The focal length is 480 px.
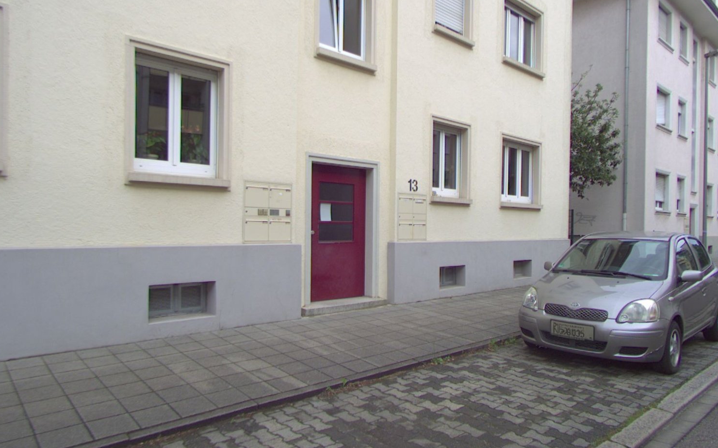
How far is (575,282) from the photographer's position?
5747mm

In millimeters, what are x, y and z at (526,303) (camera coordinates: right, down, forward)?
(2128, 980, 6182)

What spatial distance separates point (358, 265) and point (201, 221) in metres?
3.03

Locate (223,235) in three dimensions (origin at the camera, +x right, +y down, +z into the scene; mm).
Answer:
(-1742, 146, 6150)

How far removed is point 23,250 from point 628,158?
1846 centimetres

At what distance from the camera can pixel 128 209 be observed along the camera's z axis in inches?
211

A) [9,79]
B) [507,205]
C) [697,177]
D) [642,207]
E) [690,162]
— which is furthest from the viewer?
[697,177]

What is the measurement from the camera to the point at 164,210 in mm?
5635

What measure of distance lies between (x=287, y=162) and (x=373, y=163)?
5.93 feet

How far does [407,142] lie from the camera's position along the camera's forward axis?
8.50 metres

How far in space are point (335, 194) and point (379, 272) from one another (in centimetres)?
196

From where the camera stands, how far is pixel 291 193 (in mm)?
6864

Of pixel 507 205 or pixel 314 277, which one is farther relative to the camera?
pixel 507 205

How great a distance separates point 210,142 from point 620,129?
1326 centimetres

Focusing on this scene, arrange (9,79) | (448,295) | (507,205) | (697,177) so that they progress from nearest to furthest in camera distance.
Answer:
1. (9,79)
2. (448,295)
3. (507,205)
4. (697,177)

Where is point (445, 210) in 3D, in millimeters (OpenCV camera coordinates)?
(1641, -240, 9217)

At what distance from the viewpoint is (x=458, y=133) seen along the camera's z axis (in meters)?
9.83

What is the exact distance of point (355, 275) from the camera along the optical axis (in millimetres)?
8110

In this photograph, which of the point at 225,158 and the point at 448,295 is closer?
the point at 225,158

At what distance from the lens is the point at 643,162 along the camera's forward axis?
1730 centimetres

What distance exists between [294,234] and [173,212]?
177cm

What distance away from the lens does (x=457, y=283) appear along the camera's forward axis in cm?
966
